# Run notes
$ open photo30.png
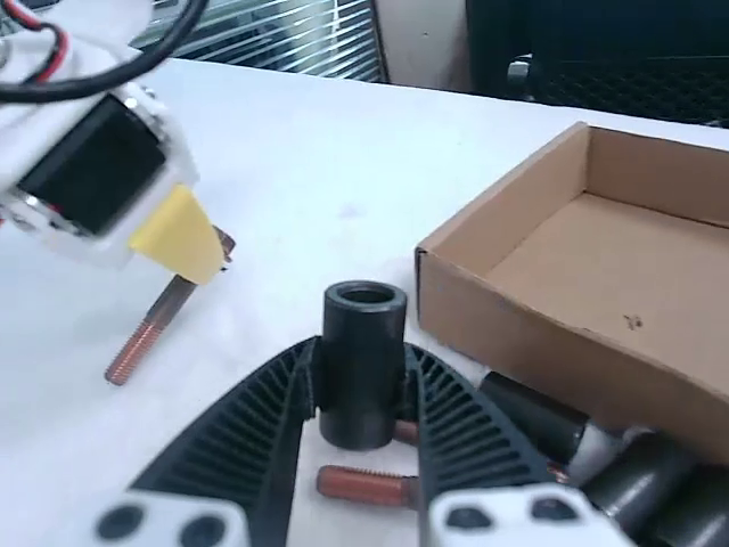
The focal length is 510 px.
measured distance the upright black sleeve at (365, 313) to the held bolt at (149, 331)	0.149 meters.
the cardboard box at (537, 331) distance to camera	0.177 meters.
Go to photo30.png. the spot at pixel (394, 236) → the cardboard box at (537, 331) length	0.129 meters.
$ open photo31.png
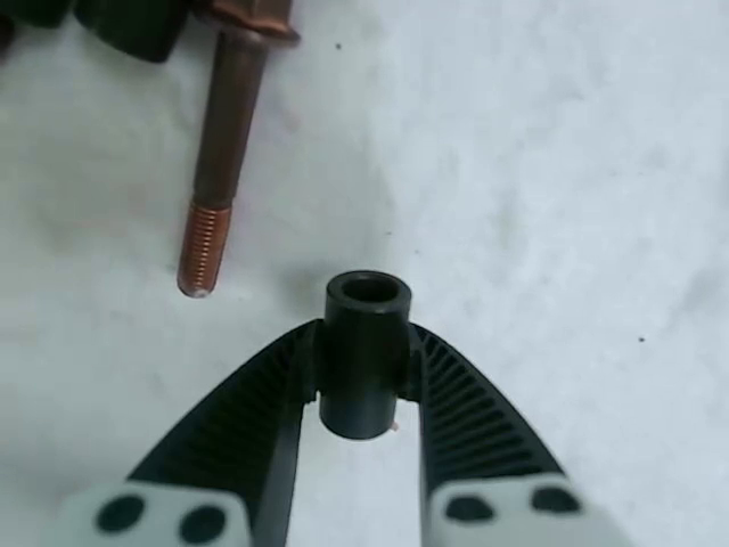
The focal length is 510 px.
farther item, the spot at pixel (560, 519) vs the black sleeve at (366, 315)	The black sleeve at (366, 315).
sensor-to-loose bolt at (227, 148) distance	0.115 meters.
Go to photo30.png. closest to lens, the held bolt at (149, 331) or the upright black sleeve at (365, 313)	The upright black sleeve.
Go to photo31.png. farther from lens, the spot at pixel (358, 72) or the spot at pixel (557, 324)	The spot at pixel (557, 324).
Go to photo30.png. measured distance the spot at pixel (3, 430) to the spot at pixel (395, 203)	0.225 meters.
